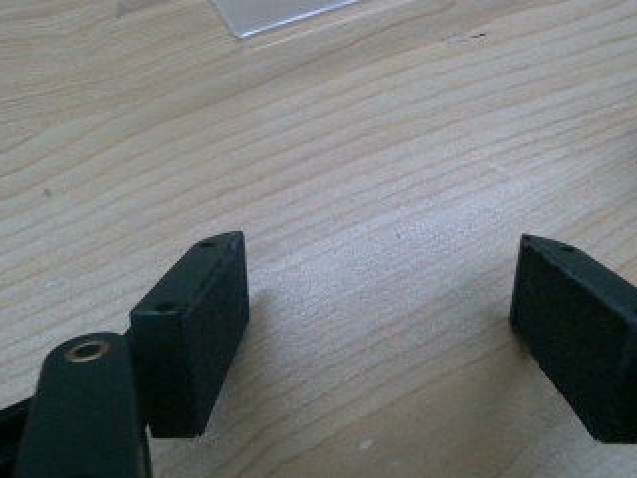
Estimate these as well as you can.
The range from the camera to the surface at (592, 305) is 8 cm.
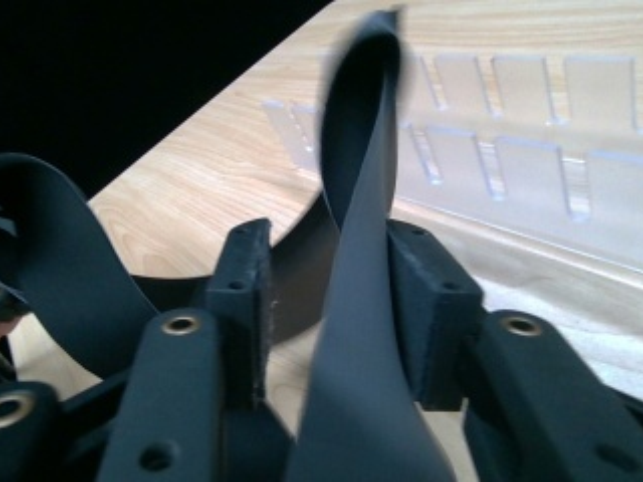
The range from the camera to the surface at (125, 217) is 45 cm.
